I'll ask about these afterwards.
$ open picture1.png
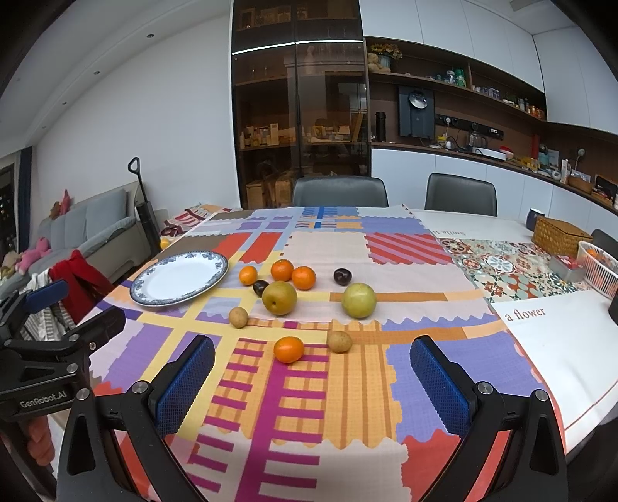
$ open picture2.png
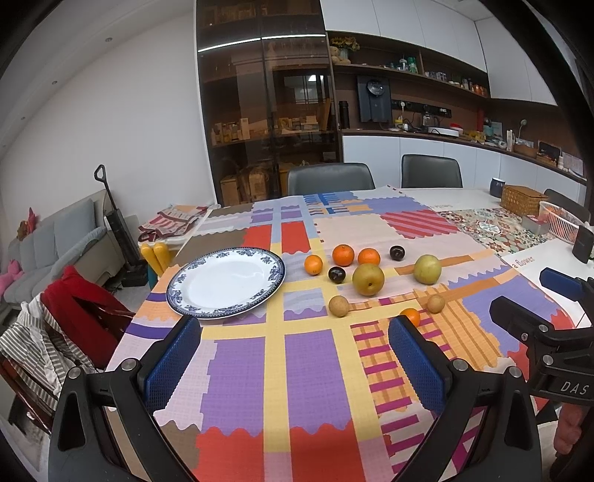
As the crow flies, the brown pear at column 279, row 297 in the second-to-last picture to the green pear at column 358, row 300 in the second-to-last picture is 10 centimetres.
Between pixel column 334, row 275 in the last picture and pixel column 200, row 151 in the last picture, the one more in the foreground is pixel column 334, row 275 in the last picture.
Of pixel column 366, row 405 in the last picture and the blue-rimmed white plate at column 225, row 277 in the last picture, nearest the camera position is pixel column 366, row 405 in the last picture.
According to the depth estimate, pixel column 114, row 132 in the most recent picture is 131 centimetres from the camera.
